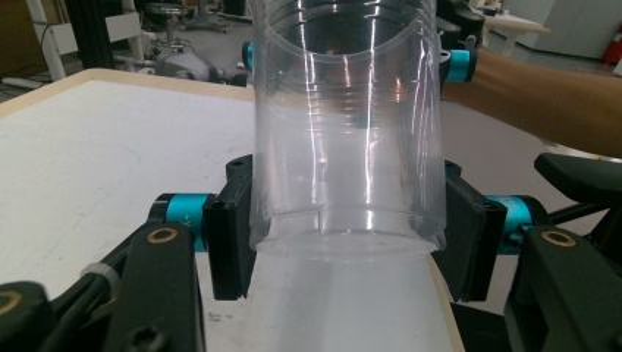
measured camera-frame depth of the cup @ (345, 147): 3.2 in.
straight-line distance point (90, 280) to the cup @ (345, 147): 2.6 in.
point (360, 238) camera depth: 3.1 in.
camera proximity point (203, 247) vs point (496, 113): Point (203, 247).
